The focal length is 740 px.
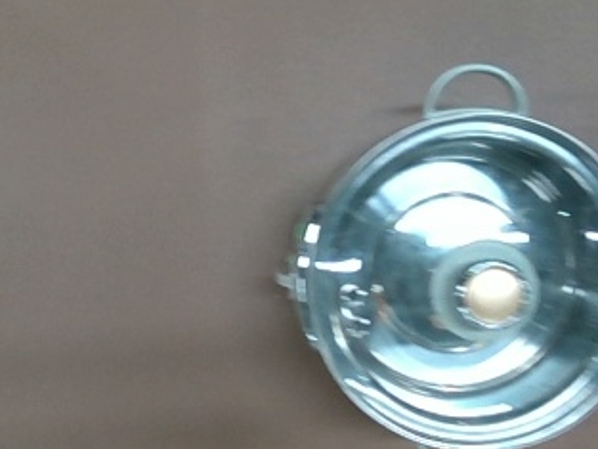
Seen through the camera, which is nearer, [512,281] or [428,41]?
[512,281]

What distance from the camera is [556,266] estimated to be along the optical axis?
1.998 ft

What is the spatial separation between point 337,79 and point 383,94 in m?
0.04

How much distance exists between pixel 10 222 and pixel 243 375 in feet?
0.82

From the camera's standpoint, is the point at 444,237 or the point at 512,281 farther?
the point at 444,237

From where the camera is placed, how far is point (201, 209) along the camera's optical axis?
65.7 centimetres

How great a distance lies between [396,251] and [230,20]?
0.806ft

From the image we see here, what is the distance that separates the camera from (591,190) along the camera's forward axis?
581 millimetres

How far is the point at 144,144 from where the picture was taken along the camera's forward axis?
25.86 inches

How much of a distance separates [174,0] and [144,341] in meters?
0.30

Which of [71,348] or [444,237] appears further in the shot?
[71,348]

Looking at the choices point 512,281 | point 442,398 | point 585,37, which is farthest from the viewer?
point 585,37

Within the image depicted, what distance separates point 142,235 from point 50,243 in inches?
3.31

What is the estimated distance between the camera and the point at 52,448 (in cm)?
66.9

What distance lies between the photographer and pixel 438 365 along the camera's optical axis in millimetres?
608

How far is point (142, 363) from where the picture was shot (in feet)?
2.18

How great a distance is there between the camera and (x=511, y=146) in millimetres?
587

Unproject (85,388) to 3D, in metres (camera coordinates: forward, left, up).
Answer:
(0.666, 0.196, -0.151)

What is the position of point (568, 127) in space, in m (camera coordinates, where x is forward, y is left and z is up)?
(0.642, -0.231, 0.083)

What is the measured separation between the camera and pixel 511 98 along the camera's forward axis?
2.107ft

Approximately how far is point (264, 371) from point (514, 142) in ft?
0.95

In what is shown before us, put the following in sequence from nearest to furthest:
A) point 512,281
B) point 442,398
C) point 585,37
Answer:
point 512,281 → point 442,398 → point 585,37

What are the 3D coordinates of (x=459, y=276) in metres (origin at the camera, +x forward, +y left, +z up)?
(0.525, -0.113, -0.037)
